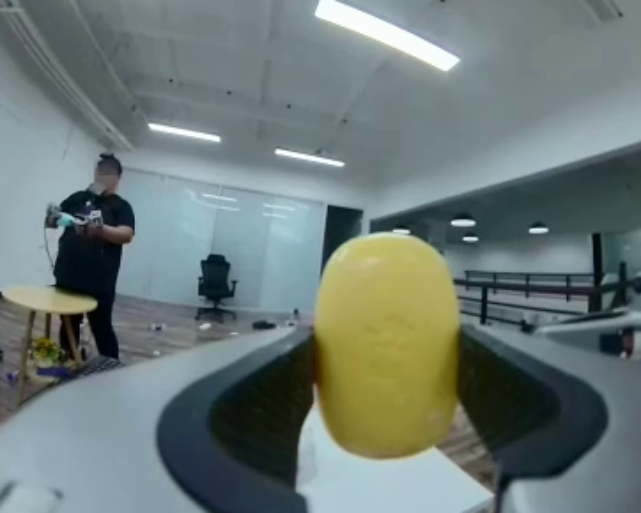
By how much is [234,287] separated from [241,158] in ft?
8.43

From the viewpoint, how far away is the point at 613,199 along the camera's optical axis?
12.752 ft

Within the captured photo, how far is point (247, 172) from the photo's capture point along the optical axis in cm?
528.2

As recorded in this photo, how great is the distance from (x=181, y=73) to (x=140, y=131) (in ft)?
5.99

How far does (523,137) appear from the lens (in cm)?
212.3

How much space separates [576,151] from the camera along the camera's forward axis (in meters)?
1.57

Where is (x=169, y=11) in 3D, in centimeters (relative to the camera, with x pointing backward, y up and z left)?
(-221.5, 270.5, 197.6)

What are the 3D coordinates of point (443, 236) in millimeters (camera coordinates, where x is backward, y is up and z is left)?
(-7127, 507, -3516)

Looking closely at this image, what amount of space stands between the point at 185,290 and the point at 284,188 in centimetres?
276.9

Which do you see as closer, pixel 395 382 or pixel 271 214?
pixel 395 382

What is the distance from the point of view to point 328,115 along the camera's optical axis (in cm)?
442.2

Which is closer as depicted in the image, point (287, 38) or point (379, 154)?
point (287, 38)

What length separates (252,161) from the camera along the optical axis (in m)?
5.30

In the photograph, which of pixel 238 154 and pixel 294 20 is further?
pixel 238 154

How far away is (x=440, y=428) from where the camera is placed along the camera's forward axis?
3.30 inches

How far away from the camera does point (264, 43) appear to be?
2724 mm

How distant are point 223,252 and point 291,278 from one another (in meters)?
1.40

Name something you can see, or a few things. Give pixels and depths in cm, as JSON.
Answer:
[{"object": "soap", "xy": [386, 342], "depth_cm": 8.5}]
